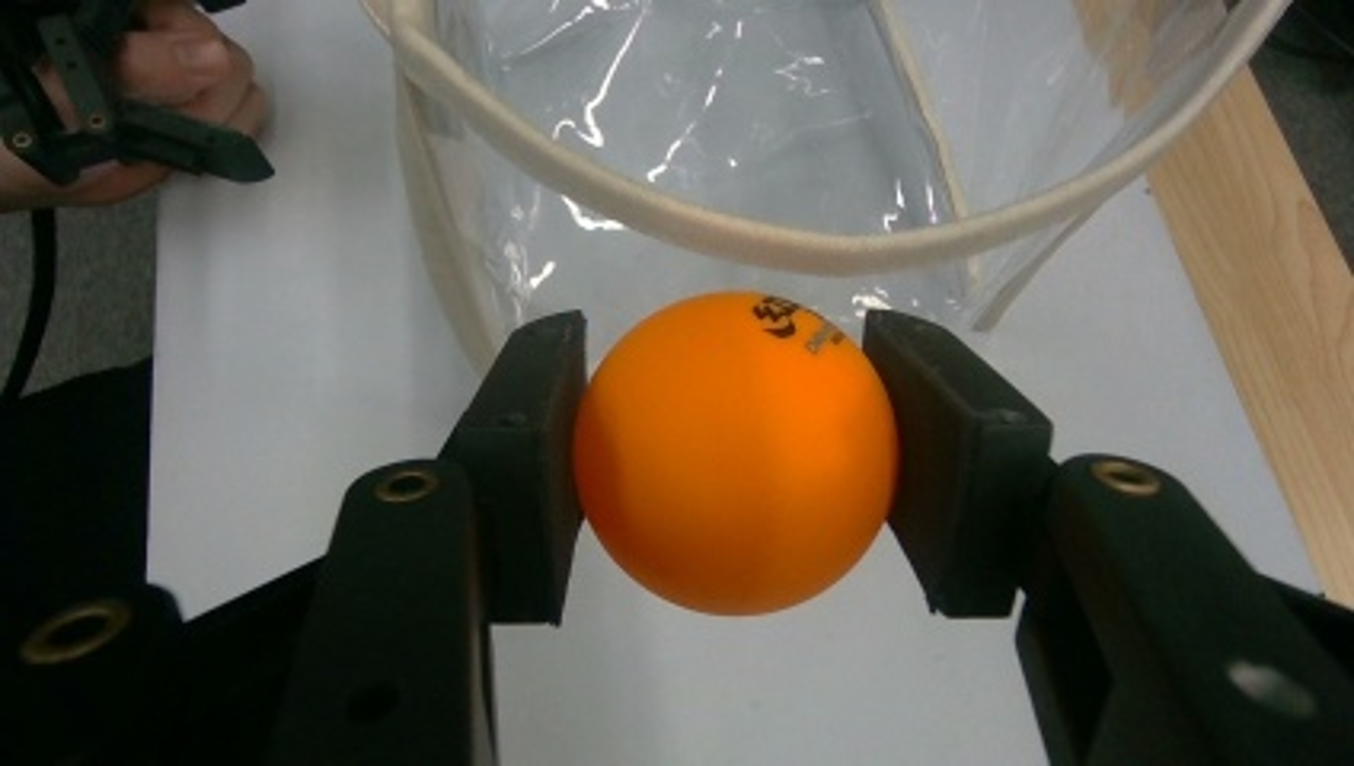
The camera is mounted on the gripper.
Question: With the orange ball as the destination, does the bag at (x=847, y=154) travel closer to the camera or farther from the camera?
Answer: Closer

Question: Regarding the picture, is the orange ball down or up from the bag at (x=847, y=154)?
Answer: Down

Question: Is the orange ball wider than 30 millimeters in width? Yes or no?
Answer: Yes

